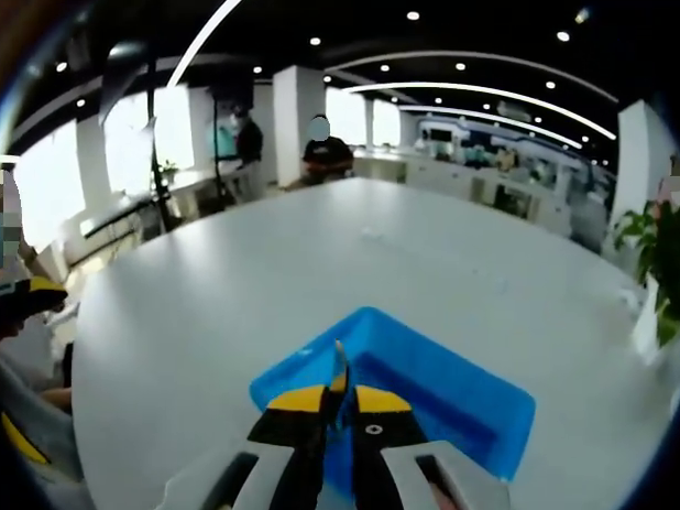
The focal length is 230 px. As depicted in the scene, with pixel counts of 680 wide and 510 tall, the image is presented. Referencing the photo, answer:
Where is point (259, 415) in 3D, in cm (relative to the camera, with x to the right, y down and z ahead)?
(-6.8, 13.3, 15.3)

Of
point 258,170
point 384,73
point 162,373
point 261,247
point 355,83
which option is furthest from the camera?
point 355,83

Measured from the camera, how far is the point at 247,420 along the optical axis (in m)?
0.148

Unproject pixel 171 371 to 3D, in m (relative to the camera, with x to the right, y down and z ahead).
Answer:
(-0.180, 0.120, 0.177)

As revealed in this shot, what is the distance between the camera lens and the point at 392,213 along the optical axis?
61.0cm

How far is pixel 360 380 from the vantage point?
7.27 inches

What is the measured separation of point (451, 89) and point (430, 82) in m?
0.633

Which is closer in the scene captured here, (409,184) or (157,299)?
(157,299)

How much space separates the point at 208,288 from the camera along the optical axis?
314 millimetres

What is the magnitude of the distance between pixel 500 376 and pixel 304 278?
11.30 inches

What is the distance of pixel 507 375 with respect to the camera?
0.174 meters

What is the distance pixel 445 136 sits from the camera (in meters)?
3.893

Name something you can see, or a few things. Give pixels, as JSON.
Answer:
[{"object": "tweezers", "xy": [340, 366]}]

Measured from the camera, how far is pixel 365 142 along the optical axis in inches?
199.58

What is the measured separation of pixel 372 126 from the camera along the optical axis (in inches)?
190.77

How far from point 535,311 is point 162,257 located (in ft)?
2.341

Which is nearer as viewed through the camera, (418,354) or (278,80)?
(418,354)

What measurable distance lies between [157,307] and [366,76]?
16.442ft
